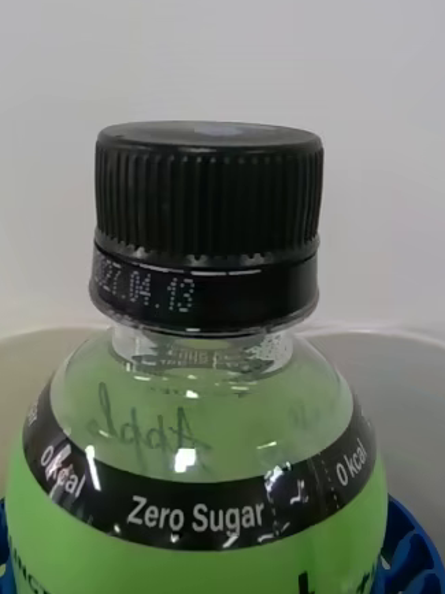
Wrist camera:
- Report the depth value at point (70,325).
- 41.9 cm
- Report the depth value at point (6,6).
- 31.7 cm
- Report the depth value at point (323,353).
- 38.6 cm
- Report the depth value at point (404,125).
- 31.7 cm
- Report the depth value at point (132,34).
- 31.5 cm
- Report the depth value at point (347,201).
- 34.2 cm
